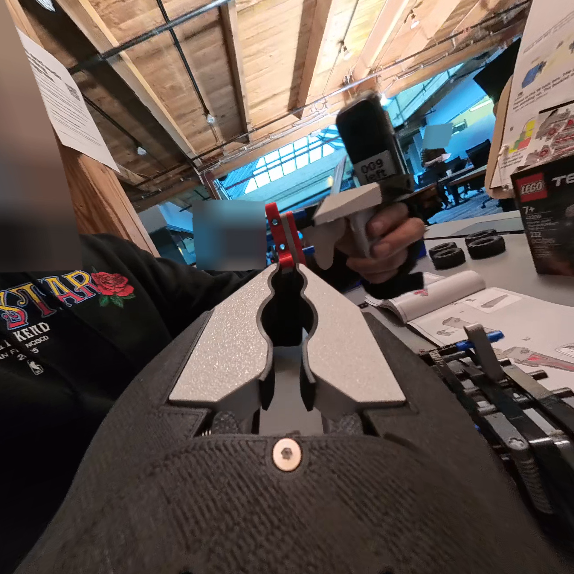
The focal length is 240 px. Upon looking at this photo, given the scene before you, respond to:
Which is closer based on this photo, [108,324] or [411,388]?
[411,388]

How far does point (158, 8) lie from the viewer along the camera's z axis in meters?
2.347

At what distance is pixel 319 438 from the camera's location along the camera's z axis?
5.3cm

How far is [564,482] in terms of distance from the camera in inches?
3.66

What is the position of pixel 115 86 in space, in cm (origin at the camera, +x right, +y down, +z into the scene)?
(-207.0, -242.4, 291.2)

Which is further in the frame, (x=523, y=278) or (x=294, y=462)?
(x=523, y=278)

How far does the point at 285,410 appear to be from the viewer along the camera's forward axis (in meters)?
0.292

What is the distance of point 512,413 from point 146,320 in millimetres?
391

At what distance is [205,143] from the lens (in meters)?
4.907

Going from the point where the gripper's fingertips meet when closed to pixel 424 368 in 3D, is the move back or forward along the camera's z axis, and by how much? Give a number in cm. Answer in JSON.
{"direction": "back", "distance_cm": 8.0}

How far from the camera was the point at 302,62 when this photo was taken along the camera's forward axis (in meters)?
3.949

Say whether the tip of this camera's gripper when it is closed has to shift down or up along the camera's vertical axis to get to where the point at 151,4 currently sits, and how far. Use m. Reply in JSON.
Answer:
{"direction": "up", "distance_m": 2.666}

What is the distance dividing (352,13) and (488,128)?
3.592 meters

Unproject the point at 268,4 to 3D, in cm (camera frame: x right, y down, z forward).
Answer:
(-20.8, -326.1, 277.6)

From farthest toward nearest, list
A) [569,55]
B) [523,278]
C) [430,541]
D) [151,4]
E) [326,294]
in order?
[151,4] → [569,55] → [523,278] → [326,294] → [430,541]

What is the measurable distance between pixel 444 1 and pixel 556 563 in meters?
6.621

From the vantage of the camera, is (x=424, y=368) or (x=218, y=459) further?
(x=424, y=368)

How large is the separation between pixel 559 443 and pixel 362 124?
269 millimetres

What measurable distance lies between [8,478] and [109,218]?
871 mm

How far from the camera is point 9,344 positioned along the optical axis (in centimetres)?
22.5

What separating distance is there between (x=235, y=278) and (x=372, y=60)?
584.2 centimetres

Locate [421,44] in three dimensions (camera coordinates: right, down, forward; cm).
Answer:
(253.6, -457.9, 454.5)

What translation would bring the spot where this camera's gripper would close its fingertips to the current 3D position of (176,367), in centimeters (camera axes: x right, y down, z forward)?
(-3.3, 3.8, -8.1)

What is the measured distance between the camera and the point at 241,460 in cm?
4.9

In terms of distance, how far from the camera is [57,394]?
0.224 m

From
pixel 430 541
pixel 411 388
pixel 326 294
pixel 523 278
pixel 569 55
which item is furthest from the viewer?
pixel 569 55

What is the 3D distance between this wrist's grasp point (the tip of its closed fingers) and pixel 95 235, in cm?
38.5
